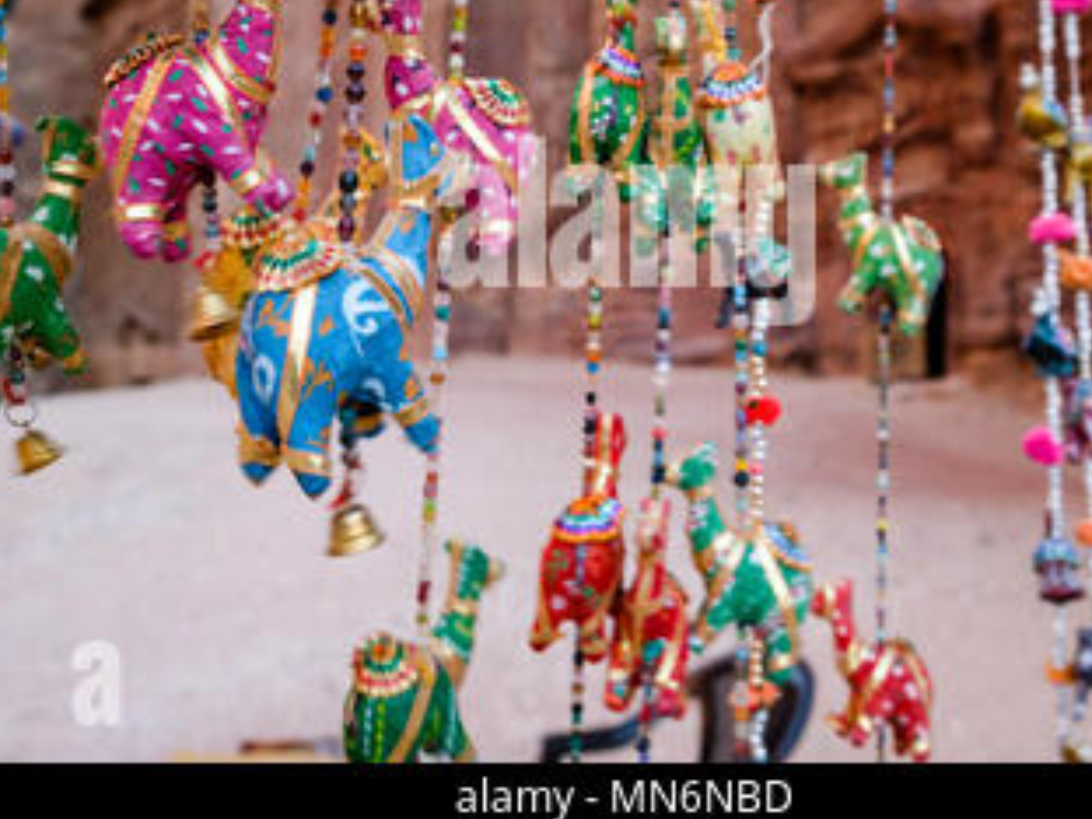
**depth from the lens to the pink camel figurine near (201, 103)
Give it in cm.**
39.3 cm

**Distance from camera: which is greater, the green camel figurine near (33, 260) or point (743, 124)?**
point (743, 124)

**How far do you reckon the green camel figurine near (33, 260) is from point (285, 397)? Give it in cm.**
8.1 cm

